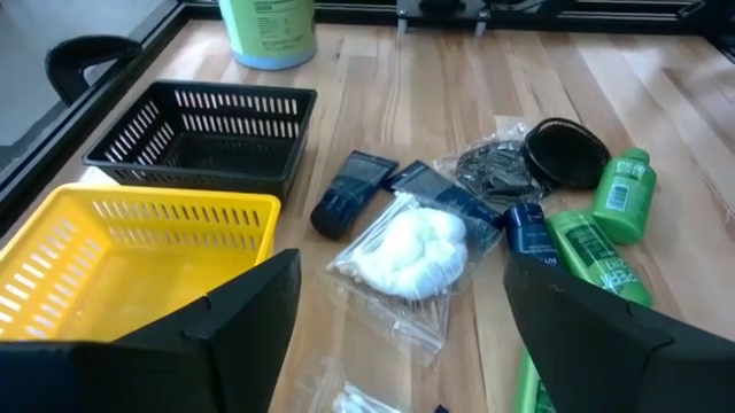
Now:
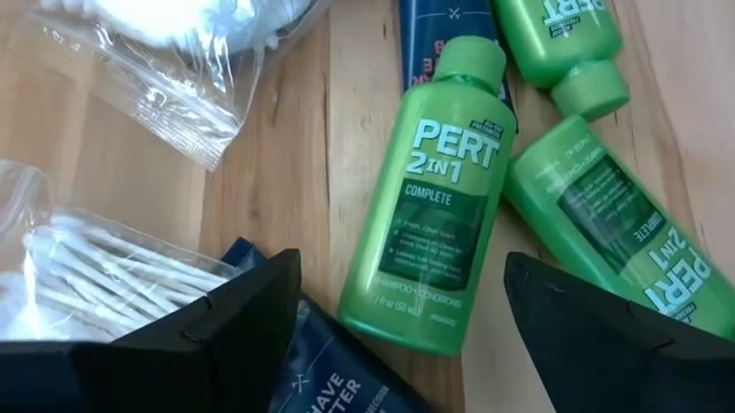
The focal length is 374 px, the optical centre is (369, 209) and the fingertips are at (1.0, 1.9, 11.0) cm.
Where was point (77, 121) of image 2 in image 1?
[343, 330]
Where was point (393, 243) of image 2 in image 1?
out of view
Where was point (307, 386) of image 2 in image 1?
out of view
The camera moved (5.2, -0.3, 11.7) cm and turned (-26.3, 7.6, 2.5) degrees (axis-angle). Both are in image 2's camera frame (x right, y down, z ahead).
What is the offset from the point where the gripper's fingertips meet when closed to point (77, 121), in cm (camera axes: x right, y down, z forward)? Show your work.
Same point in image 1: (343, 330)
Lens distortion: small
Corrected for the turn = (343, 330) rotated by (26.3, -7.6, -2.5) degrees = (295, 156)
Shift in x = 295 - 77 = 218 px
Pixels from centre = 295 - 369 = -74 px
Depth = (focal length * move right - pixels from centre * move ahead) / shift = (374 * 5.2 - (-74) * 11.7) / 218 = (1944.8 - (-865.8)) / 218 = 2810.6 / 218 = 12.9 cm
Right of the camera = (x - centre x) * depth / focal length = (77 - 369) * 12.9 / 374 = -10.1 cm
Down from the camera = (y - centre y) * depth / focal length = (121 - 209) * 12.9 / 374 = -3.0 cm
Offset = (right, down, depth) - fingertips = (-10.1, -3.0, 12.9) - (1.0, 1.9, 11.0) = (-11.1, -4.9, 1.9) cm
If I closed now, would that point be between the fingertips? no
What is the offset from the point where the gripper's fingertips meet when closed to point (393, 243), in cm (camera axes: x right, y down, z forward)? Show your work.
Same point in image 1: out of view, so can't triangulate
Depth by eye: about 10.5 cm
Right of the camera = (x - centre x) * depth / focal length = (393 - 369) * 10.5 / 374 = 0.7 cm
Down from the camera = (y - centre y) * depth / focal length = (243 - 209) * 10.5 / 374 = 1.0 cm
Offset = (right, down, depth) - fingertips = (0.7, 1.0, 10.5) - (1.0, 1.9, 11.0) = (-0.3, -0.9, -0.5) cm
If I closed now, would that point be between the fingertips? maybe
